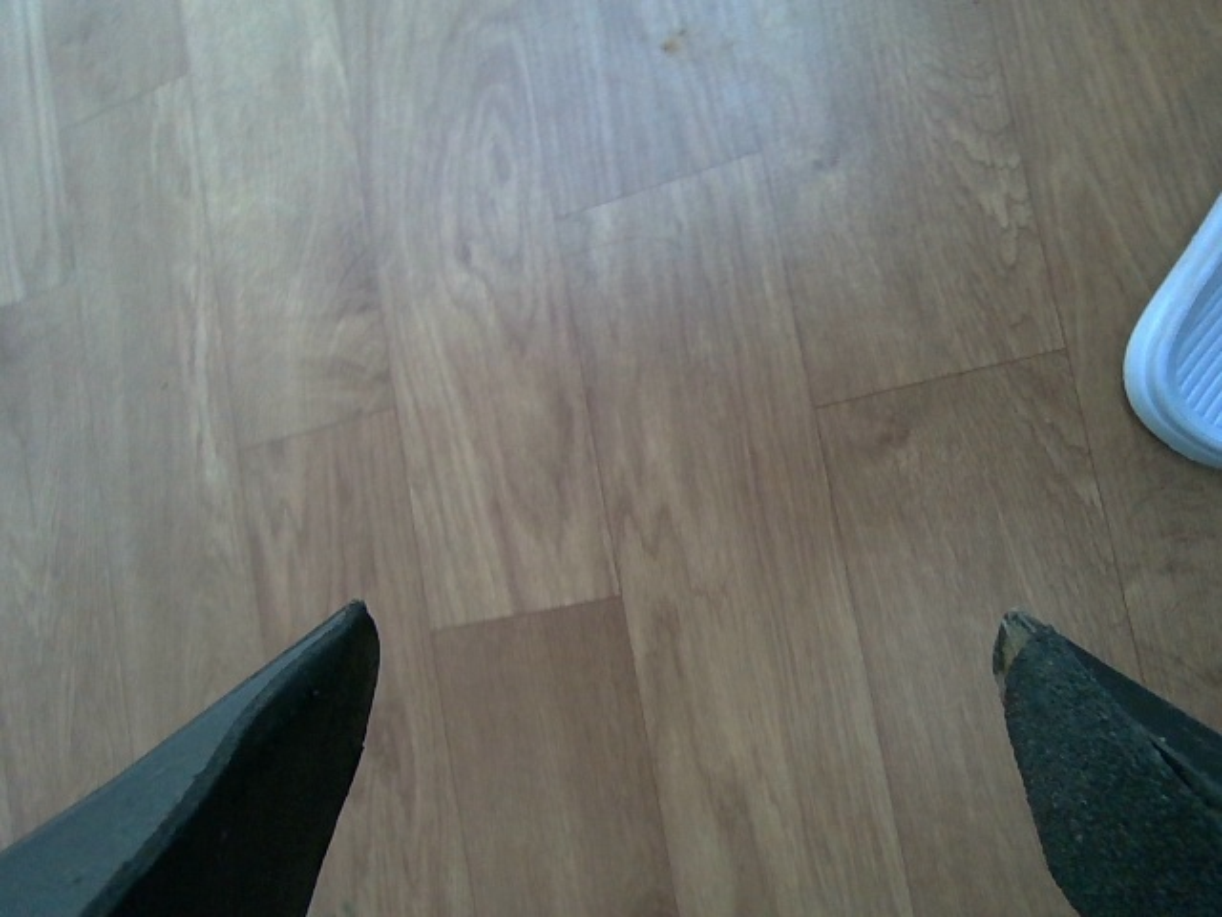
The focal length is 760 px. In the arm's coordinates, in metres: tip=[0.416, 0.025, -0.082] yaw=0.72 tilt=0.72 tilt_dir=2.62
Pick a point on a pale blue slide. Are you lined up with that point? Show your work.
Pale blue slide: at (1173, 362)
Spot straight below the gripper: (778, 598)
Offset right in the picture ≈ 0.156 m
Offset up in the picture ≈ 0.095 m
Picture right, in the arm's axes = (cos(yaw), sin(yaw)) = (cos(0.72), sin(0.72)) = (0.752, 0.659)
Picture up, in the arm's axes = (-sin(yaw), cos(yaw)) = (-0.659, 0.752)
Move = offset right × picture right + offset up × picture up = 0.156 × (0.752, 0.659) + 0.095 × (-0.659, 0.752) = (0.055, 0.174) m
Target = tip + move = (0.416, 0.025) + (0.055, 0.174) = (0.471, 0.199) m
Distance to move = √(0.055² + 0.174²) = 0.182 m
Lined up (within 0.02 m)? 0.182 ≥ 0.02, so no
